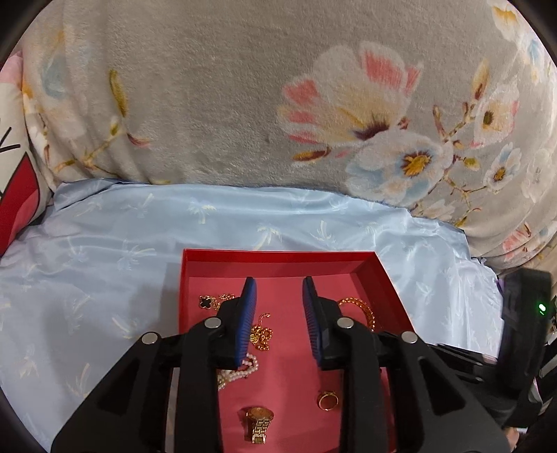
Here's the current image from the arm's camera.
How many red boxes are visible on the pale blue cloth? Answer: There is one red box on the pale blue cloth.
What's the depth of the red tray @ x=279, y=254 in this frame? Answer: 230 mm
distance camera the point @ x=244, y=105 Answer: 233 mm
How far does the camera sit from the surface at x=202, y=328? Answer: 73 mm
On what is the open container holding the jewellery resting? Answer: On a pale blue cloth.
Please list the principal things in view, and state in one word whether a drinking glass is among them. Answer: No.
